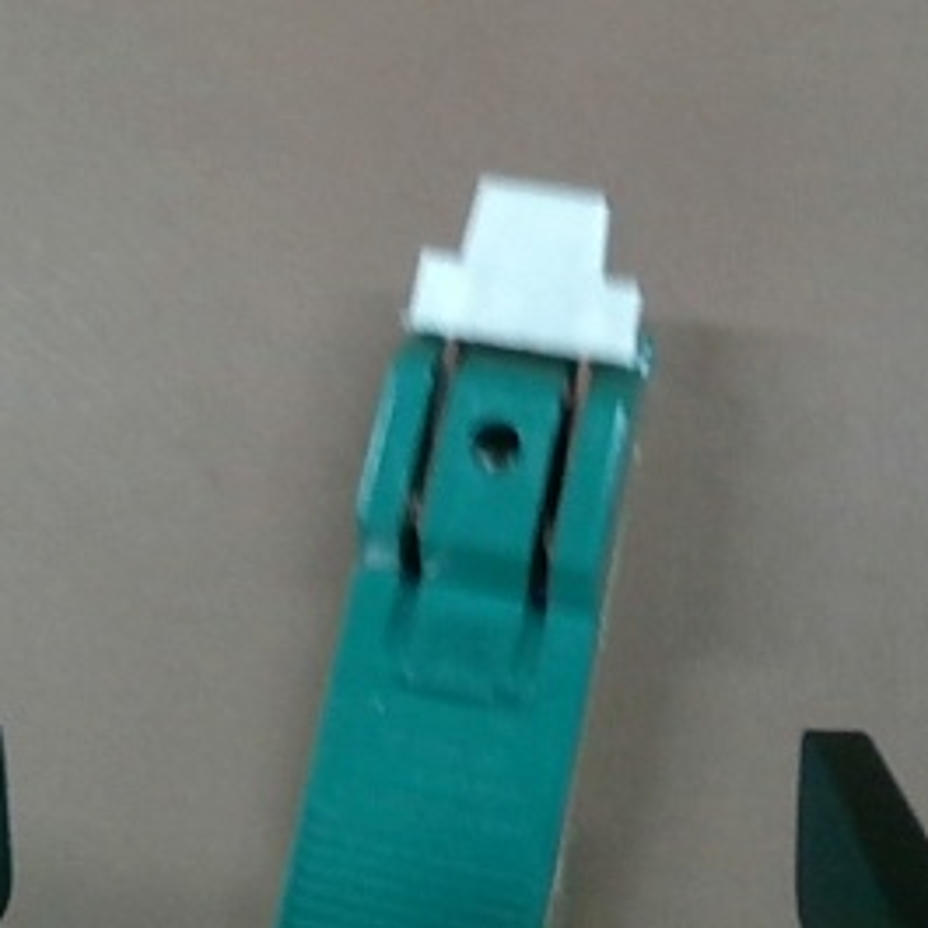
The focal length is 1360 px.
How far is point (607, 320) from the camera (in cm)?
22.5
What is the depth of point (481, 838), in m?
0.223
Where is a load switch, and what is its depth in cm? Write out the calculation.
Location: (471, 754)
Edges: (353, 587), (601, 634)
Apparent size = sqrt((601 - 353)^2 + (634 - 587)^2) = 252 px
True size ≈ 4.3 cm
Depth = focal length * true size / apparent size = 1360 * 4.3 / 252 = 23.2 cm
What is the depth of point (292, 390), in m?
0.277
